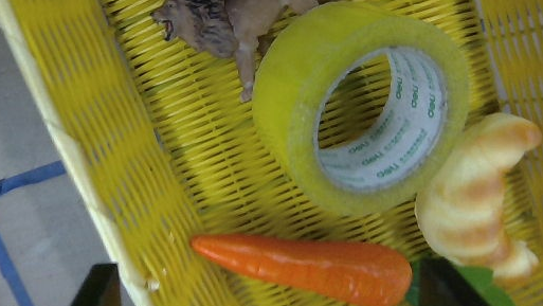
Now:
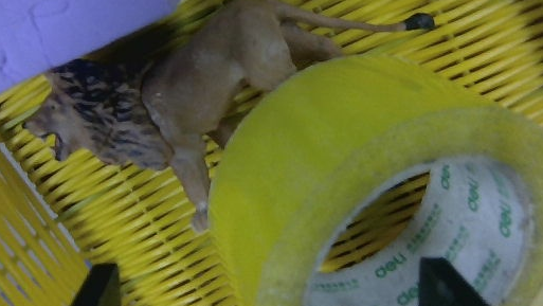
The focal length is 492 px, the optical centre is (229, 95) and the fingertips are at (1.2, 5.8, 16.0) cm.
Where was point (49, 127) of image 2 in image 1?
[167, 16]
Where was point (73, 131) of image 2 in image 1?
[181, 21]
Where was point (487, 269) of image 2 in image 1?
[418, 140]
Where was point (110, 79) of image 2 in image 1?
out of view
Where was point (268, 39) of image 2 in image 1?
out of view
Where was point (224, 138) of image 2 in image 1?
[264, 47]
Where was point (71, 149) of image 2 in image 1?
[176, 34]
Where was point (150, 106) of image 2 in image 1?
[230, 13]
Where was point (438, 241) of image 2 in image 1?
[391, 131]
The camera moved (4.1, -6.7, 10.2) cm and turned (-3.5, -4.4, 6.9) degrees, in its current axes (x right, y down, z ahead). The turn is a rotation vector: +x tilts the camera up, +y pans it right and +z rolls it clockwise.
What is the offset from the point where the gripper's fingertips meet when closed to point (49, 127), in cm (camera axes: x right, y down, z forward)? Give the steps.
Same point in image 1: (167, 16)
Lens distortion: small
Corrected for the turn = (167, 16) rotated by (3.5, 4.4, -6.9) degrees = (194, -9)
Parallax in x = 194 - 49 = 145 px
Pixels from centre = 194 - 229 = -35 px
Depth = (focal length × move right - pixels from centre × move ahead) / parallax = (492 × 4.1 - (-35) × 10.2) / 145 = (2017.2 - (-357)) / 145 = 2374.2 / 145 = 16.4 cm
Right of the camera = (x - centre x) × depth / focal length = (49 - 229) × 16.4 / 492 = -6.0 cm
Down from the camera = (y - centre y) × depth / focal length = (127 - 95) × 16.4 / 492 = 1.1 cm
From the fingertips = (right, down, depth) - fingertips = (-6.0, 1.1, 16.4) - (1.2, 5.8, 16.0) = (-7.2, -4.7, 0.4) cm
Between the fingers? no
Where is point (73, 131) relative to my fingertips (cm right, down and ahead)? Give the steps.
Same point in image 1: (181, 21)
Lens distortion: small
Corrected for the turn = (181, 21) rotated by (3.5, 4.4, -6.9) degrees = (208, -5)
Parallax in y = -5 - 131 = -136 px
Pixels from centre = -5 - 95 = -100 px
Depth = (focal length × move down - pixels from centre × move ahead) / parallax = (492 × (-6.7) - (-100) × 10.2) / (-136) = (-3296.4 - (-1020)) / (-136) = -2276.4 / (-136) = 16.7 cm
Right of the camera = (x - centre x) × depth / focal length = (73 - 229) × 16.7 / 492 = -5.3 cm
Down from the camera = (y - centre y) × depth / focal length = (131 - 95) × 16.7 / 492 = 1.2 cm
From the fingertips = (right, down, depth) - fingertips = (-5.3, 1.2, 16.7) - (1.2, 5.8, 16.0) = (-6.5, -4.6, 0.7) cm
Between the fingers? no
